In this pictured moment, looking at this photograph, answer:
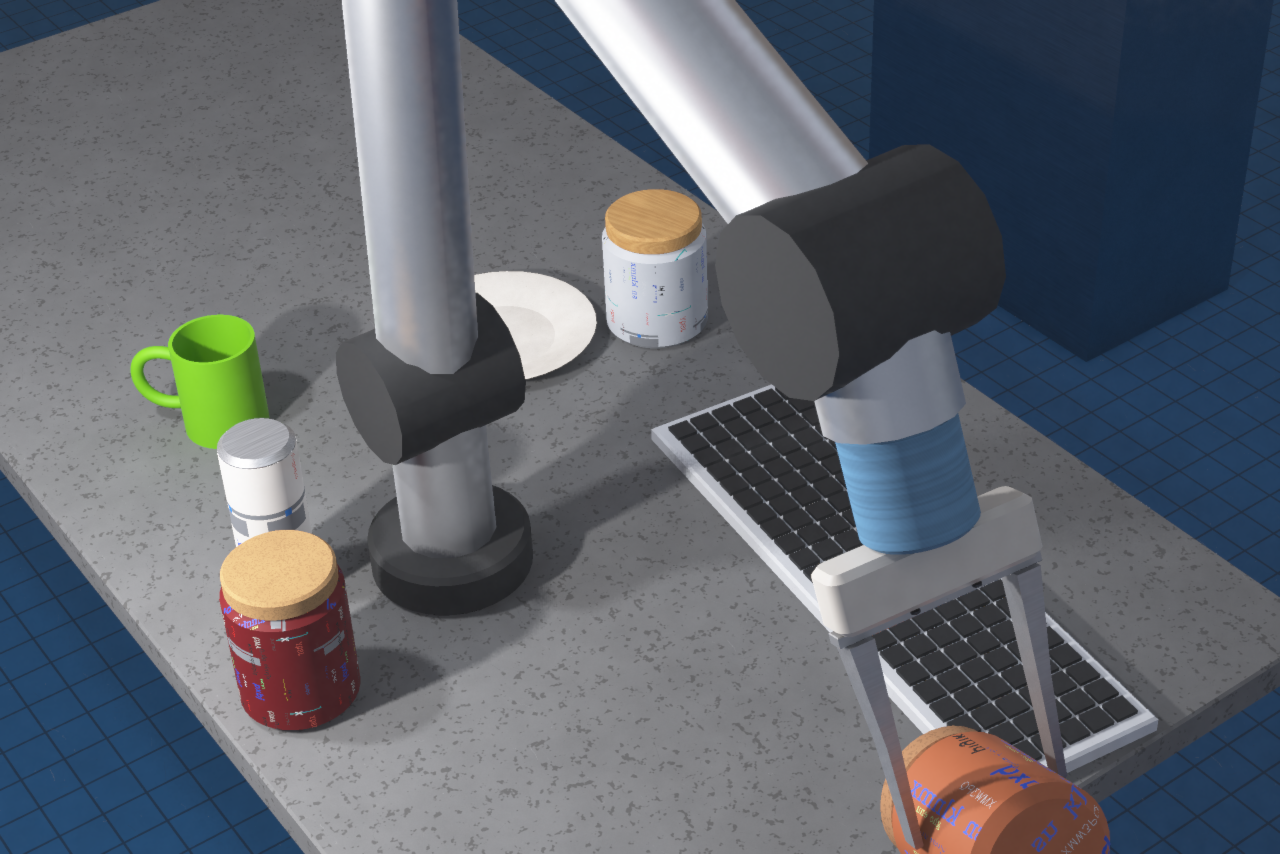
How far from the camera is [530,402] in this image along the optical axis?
169.8 centimetres

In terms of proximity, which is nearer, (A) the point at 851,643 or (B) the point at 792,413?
(A) the point at 851,643

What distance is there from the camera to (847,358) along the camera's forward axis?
926 millimetres

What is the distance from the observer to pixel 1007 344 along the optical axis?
3137 millimetres

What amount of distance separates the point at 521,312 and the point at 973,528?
0.84m

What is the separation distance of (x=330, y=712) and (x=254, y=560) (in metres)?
0.12

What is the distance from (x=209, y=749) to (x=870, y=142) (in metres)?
1.41

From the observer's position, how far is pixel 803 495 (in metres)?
1.57

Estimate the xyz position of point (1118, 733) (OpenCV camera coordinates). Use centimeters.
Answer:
(30.4, 19.5, 137.9)

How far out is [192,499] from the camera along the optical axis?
1.62 metres

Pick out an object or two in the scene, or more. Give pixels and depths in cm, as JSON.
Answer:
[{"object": "jar", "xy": [991, 800], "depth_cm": 101.3}]

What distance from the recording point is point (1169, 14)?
2807 millimetres

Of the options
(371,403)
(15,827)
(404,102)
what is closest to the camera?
(404,102)

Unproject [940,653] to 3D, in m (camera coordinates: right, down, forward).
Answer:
(0.199, 0.150, 1.437)

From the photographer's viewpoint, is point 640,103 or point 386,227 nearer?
point 640,103

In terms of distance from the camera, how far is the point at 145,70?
2150 mm

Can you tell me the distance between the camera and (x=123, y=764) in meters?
2.55

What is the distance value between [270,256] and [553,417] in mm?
348
